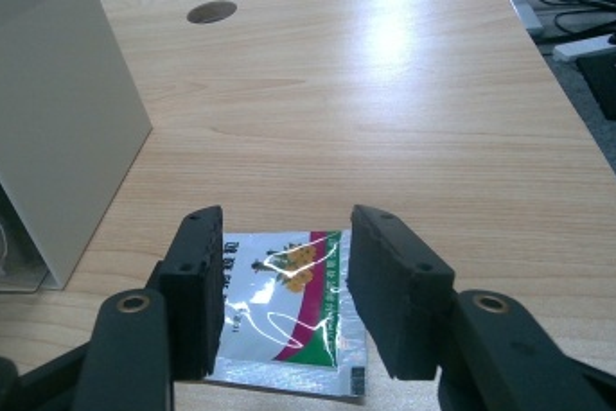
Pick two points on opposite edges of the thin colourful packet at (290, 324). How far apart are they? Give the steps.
Real span ≈ 6.8 cm
Endpoints: (286, 391), (296, 231)
Span in pixels = √((296 − 286)² + (391 − 231)²) = 160 px
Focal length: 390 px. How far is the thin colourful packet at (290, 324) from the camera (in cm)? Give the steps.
Distance from the camera = focal length × real span / span in pixels = 390 × 6.8 / 160 = 16.6 cm
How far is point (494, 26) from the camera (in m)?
0.281
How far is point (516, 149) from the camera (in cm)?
20.2
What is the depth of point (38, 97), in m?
0.169
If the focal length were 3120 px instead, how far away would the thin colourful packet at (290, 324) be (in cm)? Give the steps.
Distance from the camera = focal length × real span / span in pixels = 3120 × 6.8 / 160 = 132.6 cm
